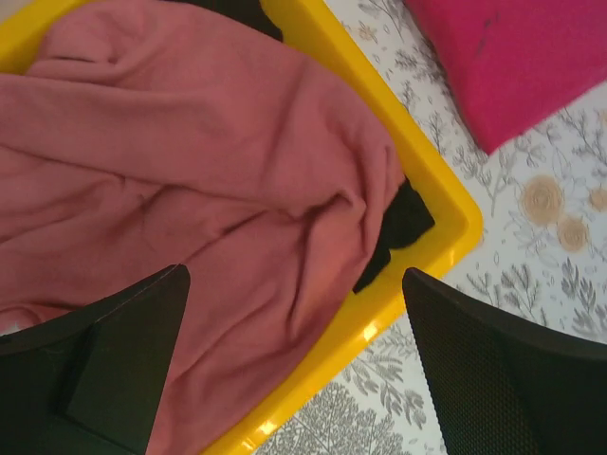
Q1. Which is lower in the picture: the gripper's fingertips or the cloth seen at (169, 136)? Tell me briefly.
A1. In the picture, the gripper's fingertips appear lower than the cloth seen at (169, 136).

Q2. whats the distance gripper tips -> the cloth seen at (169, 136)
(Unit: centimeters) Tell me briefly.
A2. The fingertips are 10.3 centimeters from the cloth seen at (169, 136).

